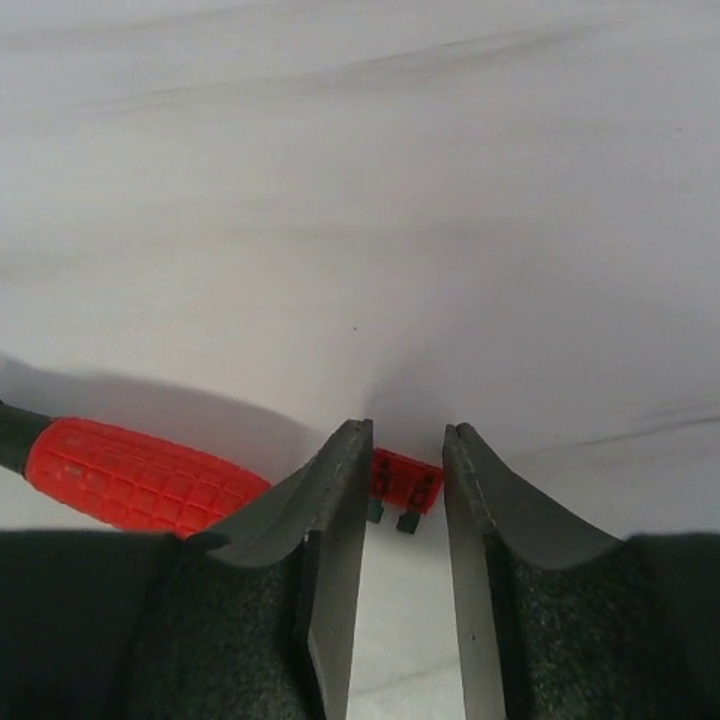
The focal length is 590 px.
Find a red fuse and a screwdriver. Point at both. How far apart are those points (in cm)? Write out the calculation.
Red fuse: at (405, 483), depth ≈ 14.5 cm
Screwdriver: at (135, 480), depth ≈ 13.0 cm
Offset in the image plane ≈ 6.0 cm
Depth offset = 14.5 - 13.0 = 1.5 cm
Distance = √(offset in the image plane² + depth offset²) = √(6.0² + 1.5²) = 6.2 cm
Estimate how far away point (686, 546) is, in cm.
3.4
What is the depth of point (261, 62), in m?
0.15
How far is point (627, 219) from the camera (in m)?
0.15
